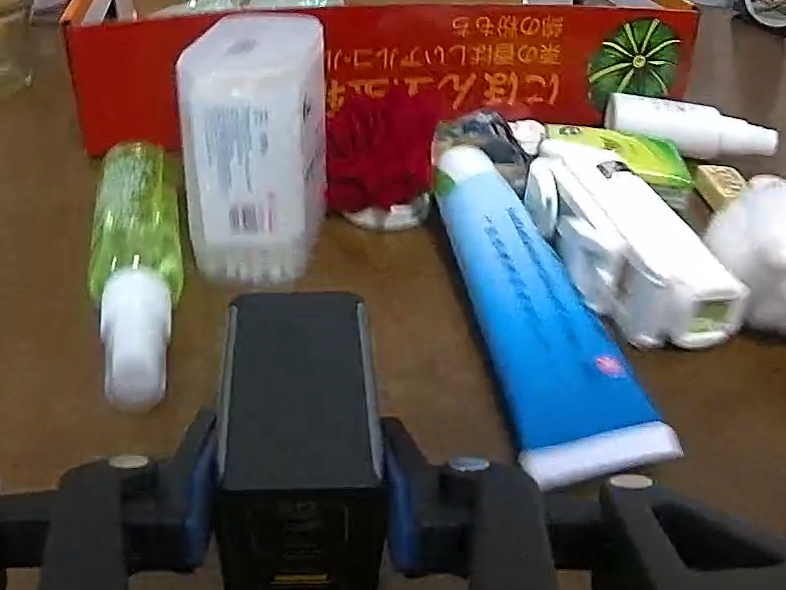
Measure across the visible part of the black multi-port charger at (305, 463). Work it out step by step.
Physical size ~ 2.6 cm
Edge pixels: (216, 463), (382, 463)
Size in pixels = 382 - 216 = 166 px
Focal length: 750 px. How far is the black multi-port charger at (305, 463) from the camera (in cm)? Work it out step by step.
Depth = focal length * physical size / size in pixels = 750 * 2.6 / 166 = 11.7 cm
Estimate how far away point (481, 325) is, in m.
0.23
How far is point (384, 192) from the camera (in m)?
0.29
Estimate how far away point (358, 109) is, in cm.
29.4
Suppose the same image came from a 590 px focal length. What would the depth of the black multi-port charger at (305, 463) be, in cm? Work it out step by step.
Depth = focal length * physical size / size in pixels = 590 * 2.6 / 166 = 9.2 cm
